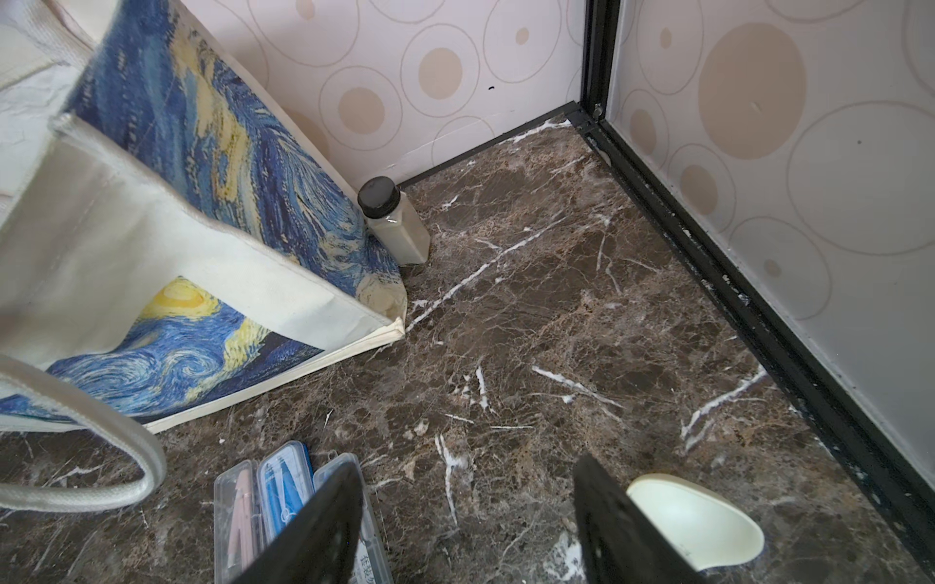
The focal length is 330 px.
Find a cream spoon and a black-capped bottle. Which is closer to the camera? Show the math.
Cream spoon: pixel (692, 521), depth ≈ 22.2 cm
Black-capped bottle: pixel (395, 222), depth ≈ 34.0 cm
Depths: 22.2 < 34.0
Closer: cream spoon
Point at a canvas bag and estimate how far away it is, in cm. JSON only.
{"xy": [101, 242], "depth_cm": 15.1}
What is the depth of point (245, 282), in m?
0.220
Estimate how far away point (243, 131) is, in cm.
20.0
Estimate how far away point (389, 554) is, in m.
0.284
